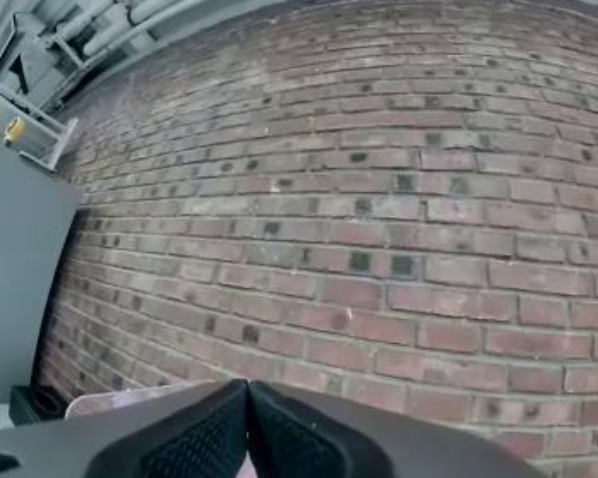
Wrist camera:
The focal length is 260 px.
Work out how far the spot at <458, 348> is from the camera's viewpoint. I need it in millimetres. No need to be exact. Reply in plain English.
Roughly 407 mm from the viewpoint.
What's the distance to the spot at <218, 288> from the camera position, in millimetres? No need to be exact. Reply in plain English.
The camera is 562 mm from the spot at <218, 288>.
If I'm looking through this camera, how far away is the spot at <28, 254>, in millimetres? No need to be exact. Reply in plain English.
Roughly 580 mm from the viewpoint.
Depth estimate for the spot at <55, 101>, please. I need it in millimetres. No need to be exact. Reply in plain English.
About 1467 mm from the camera.
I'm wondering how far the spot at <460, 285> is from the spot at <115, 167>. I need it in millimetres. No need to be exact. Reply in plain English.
Around 1194 mm, point to point.
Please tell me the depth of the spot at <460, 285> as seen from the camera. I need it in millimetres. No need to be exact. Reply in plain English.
I'd estimate 444 mm.
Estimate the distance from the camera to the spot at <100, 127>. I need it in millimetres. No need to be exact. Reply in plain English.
1086 mm, roughly.
